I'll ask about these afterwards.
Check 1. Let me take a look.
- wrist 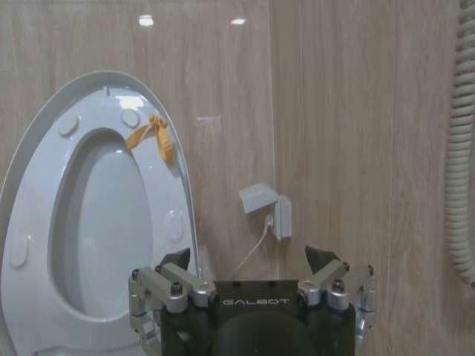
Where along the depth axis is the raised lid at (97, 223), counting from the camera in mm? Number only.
551
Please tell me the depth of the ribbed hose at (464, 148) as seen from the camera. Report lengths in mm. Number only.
259
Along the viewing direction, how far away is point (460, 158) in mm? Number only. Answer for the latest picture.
263
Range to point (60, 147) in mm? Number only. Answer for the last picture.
514
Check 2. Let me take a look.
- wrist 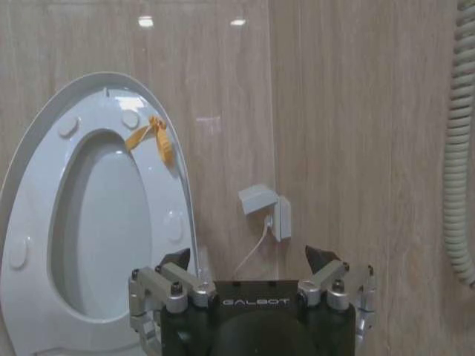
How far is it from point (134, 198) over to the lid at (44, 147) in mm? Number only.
198
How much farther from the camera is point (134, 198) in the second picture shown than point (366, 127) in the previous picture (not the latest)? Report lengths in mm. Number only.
169
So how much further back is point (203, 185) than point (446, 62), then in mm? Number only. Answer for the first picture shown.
553
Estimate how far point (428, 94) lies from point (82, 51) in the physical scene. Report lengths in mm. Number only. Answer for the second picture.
899
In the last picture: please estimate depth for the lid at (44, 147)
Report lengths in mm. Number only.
517
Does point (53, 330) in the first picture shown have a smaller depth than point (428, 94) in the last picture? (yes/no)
no
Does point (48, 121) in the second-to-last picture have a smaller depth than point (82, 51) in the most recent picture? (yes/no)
yes
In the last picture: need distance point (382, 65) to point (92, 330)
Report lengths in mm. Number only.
636
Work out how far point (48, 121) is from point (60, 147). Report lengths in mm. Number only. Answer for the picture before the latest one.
73
